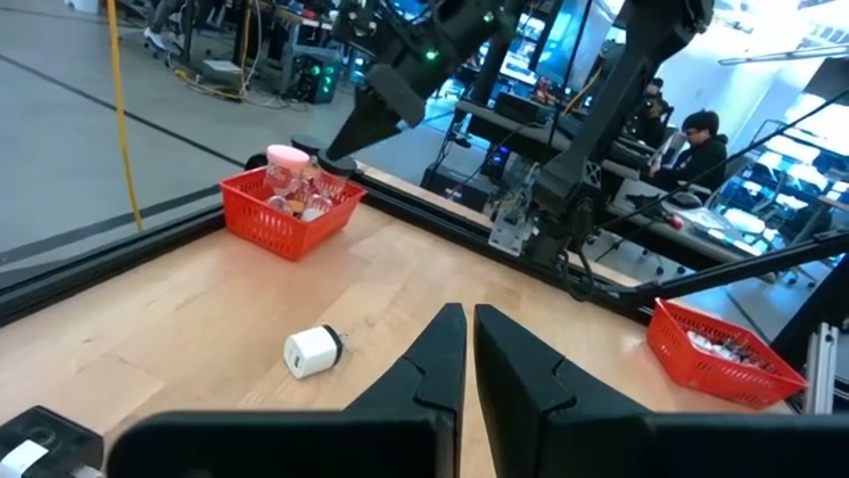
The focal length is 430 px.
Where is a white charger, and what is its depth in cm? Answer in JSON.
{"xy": [313, 347], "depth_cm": 32.2}
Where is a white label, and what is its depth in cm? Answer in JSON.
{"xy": [24, 456], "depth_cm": 19.4}
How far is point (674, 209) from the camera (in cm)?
108.5
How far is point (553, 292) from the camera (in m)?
0.613
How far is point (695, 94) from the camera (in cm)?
389.6
